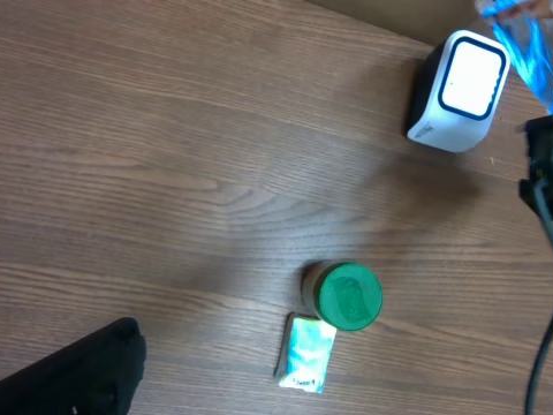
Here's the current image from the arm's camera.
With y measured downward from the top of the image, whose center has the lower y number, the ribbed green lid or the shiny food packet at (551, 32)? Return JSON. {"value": "the shiny food packet"}
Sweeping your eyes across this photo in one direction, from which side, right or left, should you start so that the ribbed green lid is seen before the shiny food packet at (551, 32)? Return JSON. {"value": "left"}
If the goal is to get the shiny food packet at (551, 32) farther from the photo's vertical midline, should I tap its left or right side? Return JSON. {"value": "left"}
